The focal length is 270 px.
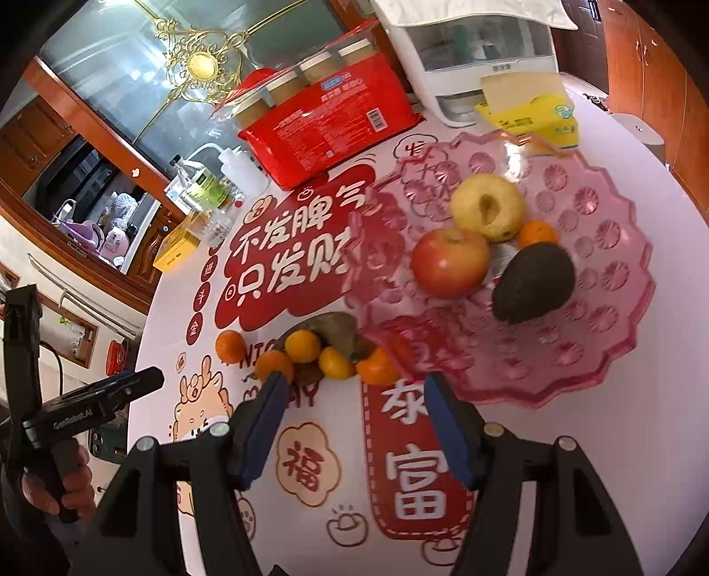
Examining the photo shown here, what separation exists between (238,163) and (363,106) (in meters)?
0.281

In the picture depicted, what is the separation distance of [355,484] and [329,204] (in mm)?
373

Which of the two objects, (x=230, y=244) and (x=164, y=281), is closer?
(x=230, y=244)

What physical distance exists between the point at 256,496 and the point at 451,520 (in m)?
0.214

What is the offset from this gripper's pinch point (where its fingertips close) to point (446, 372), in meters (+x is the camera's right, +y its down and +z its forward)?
(0.057, 0.007, 0.034)

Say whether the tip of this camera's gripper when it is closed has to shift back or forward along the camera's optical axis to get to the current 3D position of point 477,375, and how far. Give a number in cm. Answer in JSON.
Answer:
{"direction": "forward", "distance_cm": 2.7}

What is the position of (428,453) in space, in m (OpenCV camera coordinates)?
(0.061, 0.124, 0.198)

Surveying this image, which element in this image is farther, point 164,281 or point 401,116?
point 164,281

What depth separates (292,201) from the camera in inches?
17.84

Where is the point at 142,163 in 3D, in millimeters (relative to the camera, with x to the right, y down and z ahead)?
(-584, -389, 494)

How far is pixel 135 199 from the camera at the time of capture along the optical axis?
4.438 feet

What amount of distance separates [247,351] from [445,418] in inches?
12.23

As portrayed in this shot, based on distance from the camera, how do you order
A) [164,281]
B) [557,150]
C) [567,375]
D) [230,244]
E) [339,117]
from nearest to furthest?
[567,375] → [557,150] → [339,117] → [230,244] → [164,281]

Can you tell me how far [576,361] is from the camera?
0.423 feet

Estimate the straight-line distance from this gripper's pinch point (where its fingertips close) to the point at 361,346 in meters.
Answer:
0.080

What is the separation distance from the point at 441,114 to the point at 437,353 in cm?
37.6

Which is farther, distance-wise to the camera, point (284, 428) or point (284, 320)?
point (284, 320)

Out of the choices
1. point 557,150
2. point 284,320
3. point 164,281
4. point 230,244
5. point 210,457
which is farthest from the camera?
point 164,281

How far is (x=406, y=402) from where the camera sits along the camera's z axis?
226 millimetres

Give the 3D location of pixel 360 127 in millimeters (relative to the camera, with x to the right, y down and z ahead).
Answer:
(8, -298, 384)

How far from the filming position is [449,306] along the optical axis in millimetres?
236

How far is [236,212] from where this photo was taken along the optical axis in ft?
1.809

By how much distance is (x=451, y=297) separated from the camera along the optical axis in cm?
21.4

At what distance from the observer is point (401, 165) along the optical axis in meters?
0.262

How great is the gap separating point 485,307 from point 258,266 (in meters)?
0.335

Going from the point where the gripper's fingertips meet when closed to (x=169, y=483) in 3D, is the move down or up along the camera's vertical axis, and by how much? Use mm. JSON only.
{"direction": "down", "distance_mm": 19}

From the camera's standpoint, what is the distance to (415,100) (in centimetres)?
42.8
